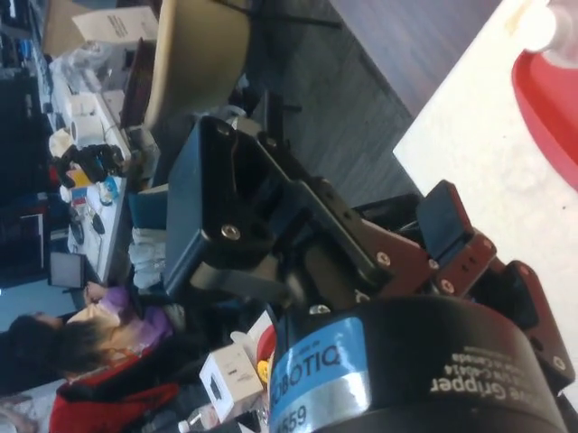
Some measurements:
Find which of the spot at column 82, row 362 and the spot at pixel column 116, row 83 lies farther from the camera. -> the spot at column 82, row 362
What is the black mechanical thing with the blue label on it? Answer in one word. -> Gripper
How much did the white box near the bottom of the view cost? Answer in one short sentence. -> I can't tell its price from the photo.
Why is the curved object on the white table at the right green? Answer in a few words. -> It's red, not green.
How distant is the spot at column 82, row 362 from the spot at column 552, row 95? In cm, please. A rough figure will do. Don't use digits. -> two hundred sixty centimetres
